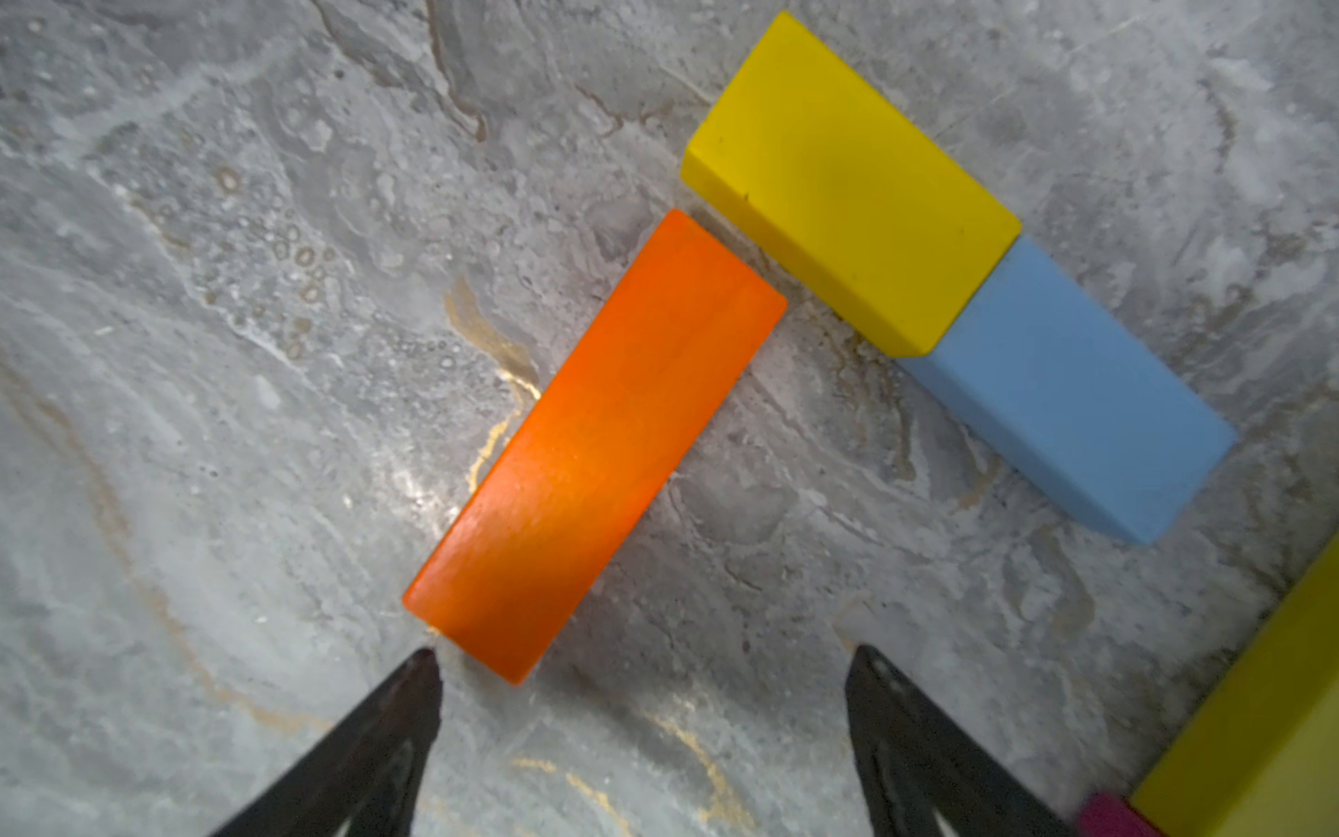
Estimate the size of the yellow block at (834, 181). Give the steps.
Real size ≈ 6.0 cm
Edge pixels: (726, 88), (970, 297)
Apparent size = √((970 - 726)² + (297 - 88)²) = 321 px
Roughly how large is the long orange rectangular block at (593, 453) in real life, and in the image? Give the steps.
Real size ≈ 8.9 cm
Edge pixels: (460, 647), (731, 254)
Apparent size = √((731 - 460)² + (647 - 254)²) = 477 px
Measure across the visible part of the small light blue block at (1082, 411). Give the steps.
Real size ≈ 6.0 cm
Edge pixels: (968, 304), (1183, 505)
Apparent size = √((1183 - 968)² + (505 - 304)²) = 294 px
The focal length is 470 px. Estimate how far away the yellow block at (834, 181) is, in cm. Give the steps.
Depth = focal length × real size / apparent size = 470 × 6.0 / 321 = 8.8 cm
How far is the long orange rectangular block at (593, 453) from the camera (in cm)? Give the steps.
Depth = focal length × real size / apparent size = 470 × 8.9 / 477 = 8.8 cm
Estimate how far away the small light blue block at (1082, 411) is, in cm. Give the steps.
Depth = focal length × real size / apparent size = 470 × 6.0 / 294 = 9.6 cm
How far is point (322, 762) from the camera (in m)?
0.066
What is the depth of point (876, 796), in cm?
8.6
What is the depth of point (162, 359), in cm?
9.9
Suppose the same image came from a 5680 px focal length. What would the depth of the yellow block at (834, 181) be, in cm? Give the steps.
Depth = focal length × real size / apparent size = 5680 × 6.0 / 321 = 106.2 cm
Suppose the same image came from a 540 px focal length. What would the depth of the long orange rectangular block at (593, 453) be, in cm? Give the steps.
Depth = focal length × real size / apparent size = 540 × 8.9 / 477 = 10.1 cm
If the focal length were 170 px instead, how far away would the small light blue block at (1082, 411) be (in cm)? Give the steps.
Depth = focal length × real size / apparent size = 170 × 6.0 / 294 = 3.5 cm
